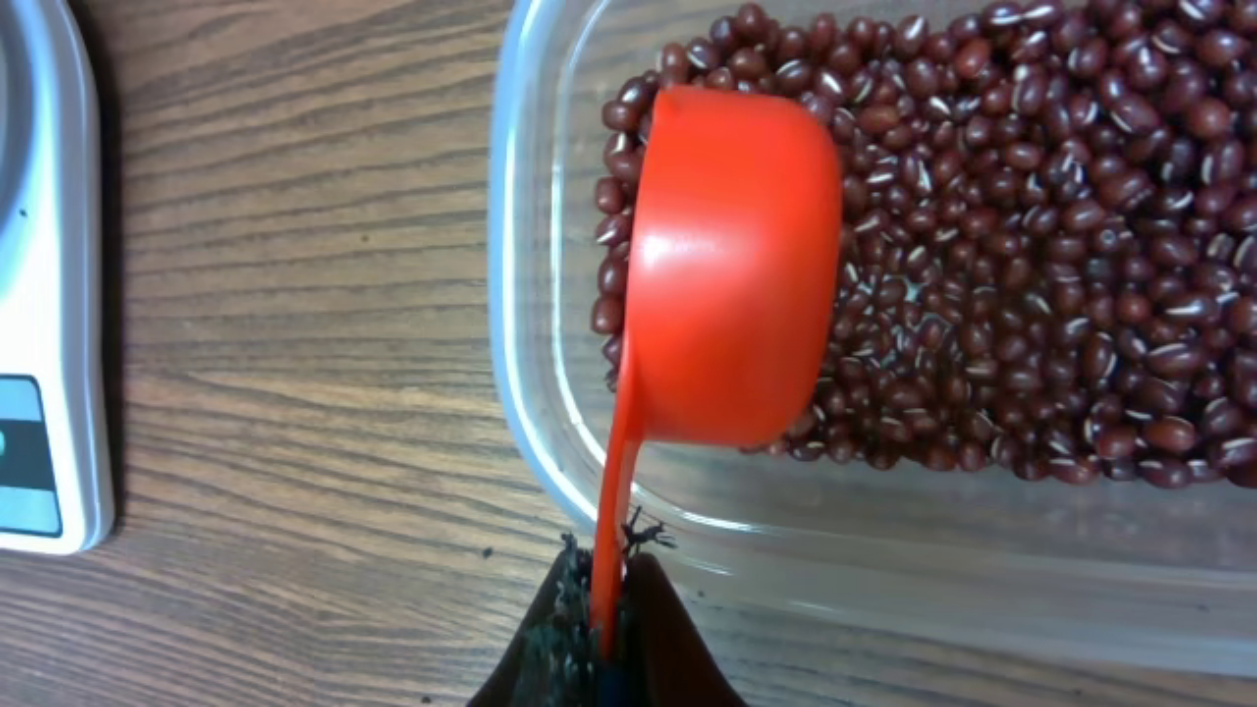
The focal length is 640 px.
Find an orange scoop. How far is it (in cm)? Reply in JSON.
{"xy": [739, 195], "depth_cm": 8.9}
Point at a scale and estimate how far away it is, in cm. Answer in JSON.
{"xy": [54, 454], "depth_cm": 20.7}
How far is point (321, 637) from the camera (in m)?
0.202
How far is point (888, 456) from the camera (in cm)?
13.3
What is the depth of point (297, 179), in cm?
20.2
